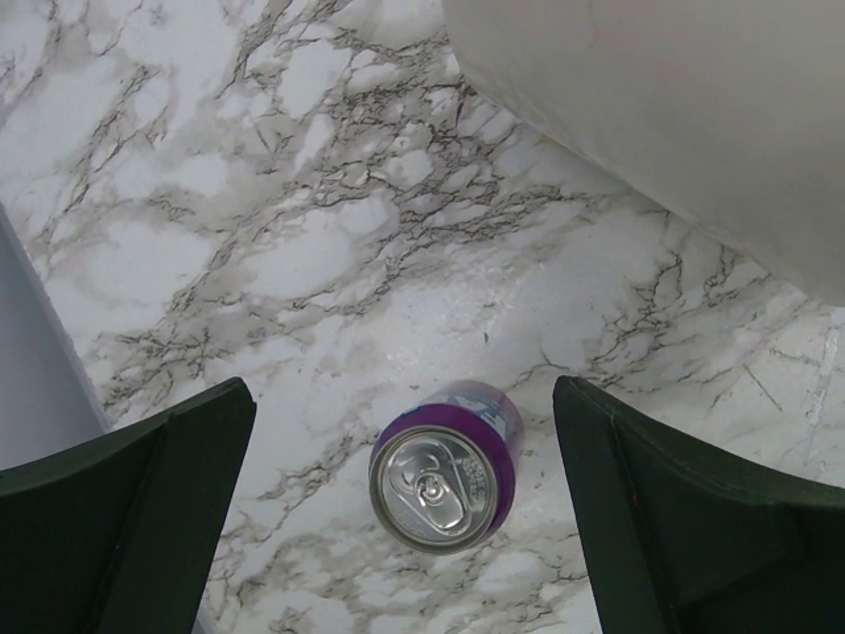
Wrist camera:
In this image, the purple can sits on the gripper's right.
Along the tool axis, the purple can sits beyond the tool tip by 1.1 cm.
